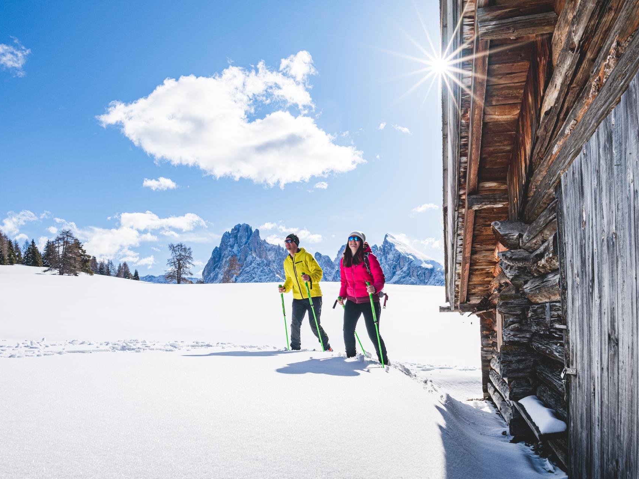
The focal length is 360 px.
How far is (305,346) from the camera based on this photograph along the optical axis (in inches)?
473

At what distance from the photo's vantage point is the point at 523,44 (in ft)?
10.5

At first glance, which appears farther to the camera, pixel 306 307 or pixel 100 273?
pixel 100 273

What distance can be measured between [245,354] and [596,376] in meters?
4.08

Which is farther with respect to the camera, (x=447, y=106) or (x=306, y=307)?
(x=306, y=307)

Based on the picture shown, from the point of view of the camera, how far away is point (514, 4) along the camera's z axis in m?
2.72

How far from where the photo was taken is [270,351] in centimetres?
576

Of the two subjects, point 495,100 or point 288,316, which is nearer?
point 495,100

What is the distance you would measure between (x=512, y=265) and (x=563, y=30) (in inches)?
82.5

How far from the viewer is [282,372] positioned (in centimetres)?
377

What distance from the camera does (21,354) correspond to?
5298mm

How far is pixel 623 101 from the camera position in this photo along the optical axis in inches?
71.0

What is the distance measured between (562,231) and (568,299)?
48 centimetres

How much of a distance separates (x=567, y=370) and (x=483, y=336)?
215 inches

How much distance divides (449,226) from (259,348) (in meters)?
4.00

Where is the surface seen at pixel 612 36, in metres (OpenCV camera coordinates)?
(1.56, -1.09, 1.99)

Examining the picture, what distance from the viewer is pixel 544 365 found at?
356cm

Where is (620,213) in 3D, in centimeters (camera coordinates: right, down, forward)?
(148, -13, 184)

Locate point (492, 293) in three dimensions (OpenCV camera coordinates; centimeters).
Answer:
(298, 94, 637)

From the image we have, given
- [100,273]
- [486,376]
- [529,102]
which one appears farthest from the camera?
[100,273]

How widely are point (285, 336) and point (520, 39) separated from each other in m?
11.3

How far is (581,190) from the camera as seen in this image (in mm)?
2332

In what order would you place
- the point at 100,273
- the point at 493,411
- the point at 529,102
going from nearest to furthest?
1. the point at 529,102
2. the point at 493,411
3. the point at 100,273
